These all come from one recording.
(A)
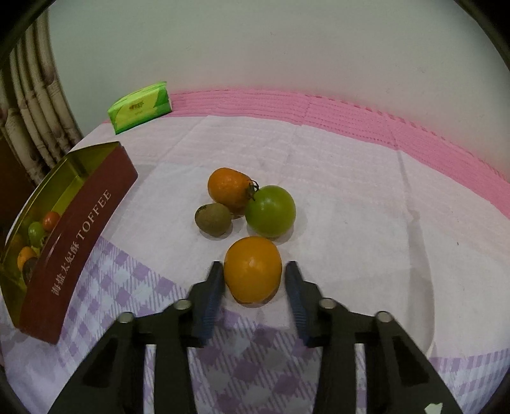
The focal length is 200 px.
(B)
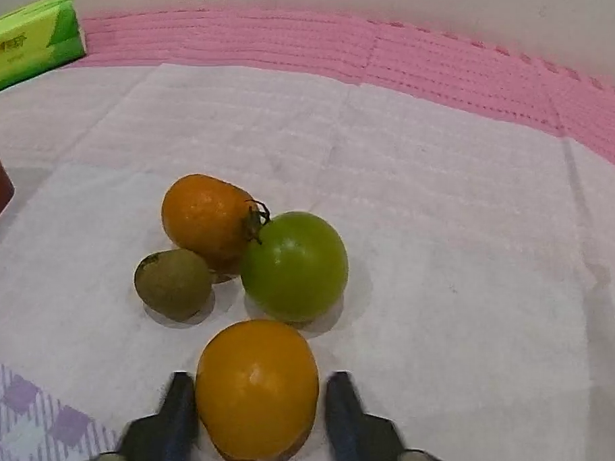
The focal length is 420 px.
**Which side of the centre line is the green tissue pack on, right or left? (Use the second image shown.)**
Left.

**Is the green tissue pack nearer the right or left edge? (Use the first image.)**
Left.

